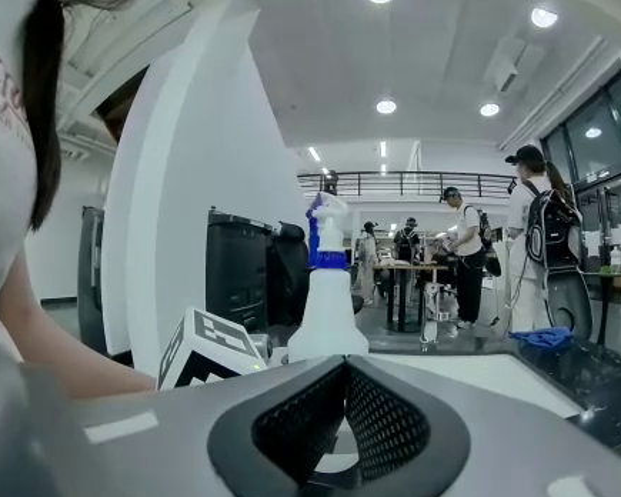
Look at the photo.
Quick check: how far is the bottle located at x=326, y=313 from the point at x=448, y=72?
The distance of the bottle located at x=326, y=313 from the point at x=448, y=72 is about 6.02 m.

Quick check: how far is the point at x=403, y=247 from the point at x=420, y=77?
The distance of the point at x=403, y=247 from the point at x=420, y=77 is about 4.19 m.

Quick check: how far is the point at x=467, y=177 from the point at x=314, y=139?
The distance of the point at x=467, y=177 from the point at x=314, y=139 is about 4.48 m.

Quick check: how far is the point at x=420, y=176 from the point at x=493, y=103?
The distance of the point at x=420, y=176 from the point at x=493, y=103 is about 2.64 m.

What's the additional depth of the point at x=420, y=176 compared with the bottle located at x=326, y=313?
The point at x=420, y=176 is farther from the camera than the bottle located at x=326, y=313 by 5.09 m.

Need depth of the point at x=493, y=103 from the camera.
The estimated depth of the point at x=493, y=103 from the camera is 3.39 m.

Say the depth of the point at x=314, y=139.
Measured from the camera, the point at x=314, y=139 is 6.06 m away.

